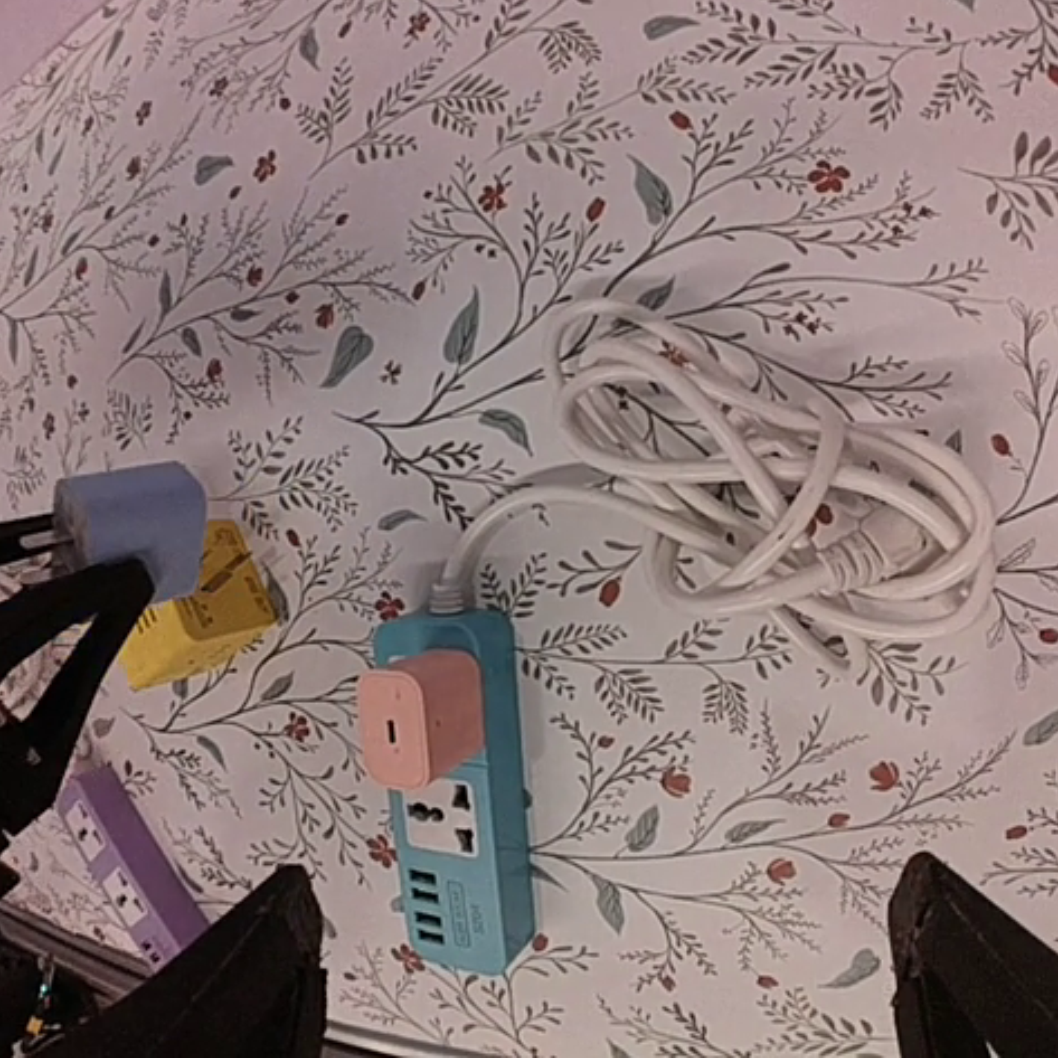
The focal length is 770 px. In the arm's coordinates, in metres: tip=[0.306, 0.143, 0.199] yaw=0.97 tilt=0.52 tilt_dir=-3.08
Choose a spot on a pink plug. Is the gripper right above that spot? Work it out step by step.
Pink plug: at (421, 705)
Spot straight below the gripper: (775, 642)
Gap right in the image ≈ -0.104 m
Gap up in the image ≈ -0.012 m
Image right, in the arm's axes = (cos(yaw), sin(yaw)) = (cos(0.97), sin(0.97)) = (0.565, 0.825)
Image up, in the arm's axes = (-sin(yaw), cos(yaw)) = (-0.825, 0.565)
Move = gap right * image right + gap up * image up = -0.104 * (0.565, 0.825) + (-0.012) * (-0.825, 0.565) = (-0.049, -0.093) m
New position = tip + move = (0.306, 0.143) + (-0.049, -0.093) = (0.257, 0.050) m
Distance to move = sqrt((-0.049)^2 + (-0.093)^2) = 0.105 m
Lined up (within 0.02 m)? 0.105 >= 0.02, so no
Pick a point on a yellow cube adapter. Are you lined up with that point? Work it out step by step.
Yellow cube adapter: at (193, 634)
Spot straight below the gripper: (775, 642)
Gap right in the image ≈ -0.232 m
Gap up in the image ≈ 0.000 m
Image right, in the arm's axes = (cos(yaw), sin(yaw)) = (cos(0.97), sin(0.97)) = (0.565, 0.825)
Image up, in the arm's axes = (-sin(yaw), cos(yaw)) = (-0.825, 0.565)
Move = gap right * image right + gap up * image up = -0.232 * (0.565, 0.825) + 0.000 * (-0.825, 0.565) = (-0.131, -0.191) m
New position = tip + move = (0.306, 0.143) + (-0.131, -0.191) = (0.175, -0.048) m
Distance to move = sqrt((-0.131)^2 + (-0.191)^2) = 0.232 m
Lined up (within 0.02 m)? 0.232 >= 0.02, so no
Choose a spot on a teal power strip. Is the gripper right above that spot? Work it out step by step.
Teal power strip: at (461, 828)
Spot straight below the gripper: (775, 642)
Gap right in the image ≈ -0.118 m
Gap up in the image ≈ -0.076 m
Image right, in the arm's axes = (cos(yaw), sin(yaw)) = (cos(0.97), sin(0.97)) = (0.565, 0.825)
Image up, in the arm's axes = (-sin(yaw), cos(yaw)) = (-0.825, 0.565)
Move = gap right * image right + gap up * image up = -0.118 * (0.565, 0.825) + (-0.076) * (-0.825, 0.565) = (-0.004, -0.140) m
New position = tip + move = (0.306, 0.143) + (-0.004, -0.140) = (0.302, 0.003) m
Distance to move = sqrt((-0.004)^2 + (-0.140)^2) = 0.140 m
Lined up (within 0.02 m)? 0.140 >= 0.02, so no
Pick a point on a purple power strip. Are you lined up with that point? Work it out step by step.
Purple power strip: at (157, 911)
Spot straight below the gripper: (775, 642)
Gap right in the image ≈ -0.343 m
Gap up in the image ≈ -0.186 m
Image right, in the arm's axes = (cos(yaw), sin(yaw)) = (cos(0.97), sin(0.97)) = (0.565, 0.825)
Image up, in the arm's axes = (-sin(yaw), cos(yaw)) = (-0.825, 0.565)
Move = gap right * image right + gap up * image up = -0.343 * (0.565, 0.825) + (-0.186) * (-0.825, 0.565) = (-0.040, -0.388) m
New position = tip + move = (0.306, 0.143) + (-0.040, -0.388) = (0.266, -0.245) m
Distance to move = sqrt((-0.040)^2 + (-0.388)^2) = 0.390 m
Lined up (within 0.02 m)? 0.390 >= 0.02, so no
